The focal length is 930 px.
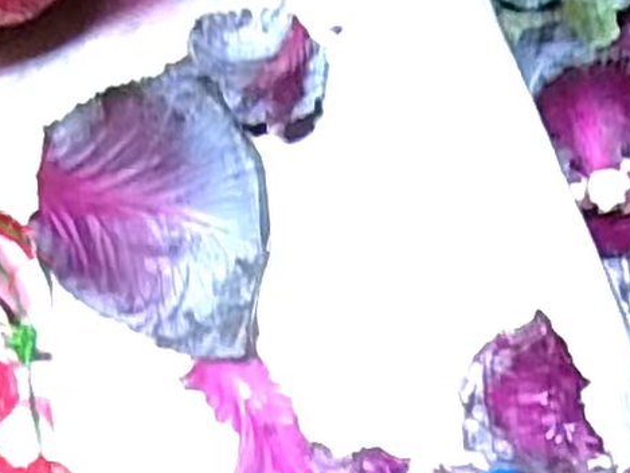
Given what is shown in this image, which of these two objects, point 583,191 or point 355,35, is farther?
point 583,191

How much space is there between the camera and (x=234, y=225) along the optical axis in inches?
20.50

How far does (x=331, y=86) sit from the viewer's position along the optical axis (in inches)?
22.10

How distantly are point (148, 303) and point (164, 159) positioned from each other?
0.276 ft

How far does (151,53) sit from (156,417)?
0.712 ft

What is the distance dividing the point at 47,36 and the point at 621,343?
0.38m

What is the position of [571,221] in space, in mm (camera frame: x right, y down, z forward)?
(149, -9, 540)

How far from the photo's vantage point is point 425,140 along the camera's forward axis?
55.9 cm

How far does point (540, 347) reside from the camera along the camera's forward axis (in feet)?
1.65

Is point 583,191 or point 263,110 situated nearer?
point 263,110

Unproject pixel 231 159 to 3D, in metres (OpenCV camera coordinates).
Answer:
(-0.046, -0.042, 0.512)

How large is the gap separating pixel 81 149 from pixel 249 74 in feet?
0.36

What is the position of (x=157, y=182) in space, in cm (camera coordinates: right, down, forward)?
(-9.0, -3.1, 53.7)

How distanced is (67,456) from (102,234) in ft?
0.41

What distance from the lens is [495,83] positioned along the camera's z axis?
22.04 inches

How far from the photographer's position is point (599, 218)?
693mm

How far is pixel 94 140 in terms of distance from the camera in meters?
0.52

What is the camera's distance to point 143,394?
54.7 cm

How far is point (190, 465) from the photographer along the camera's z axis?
54.0cm

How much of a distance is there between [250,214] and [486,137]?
6.00 inches
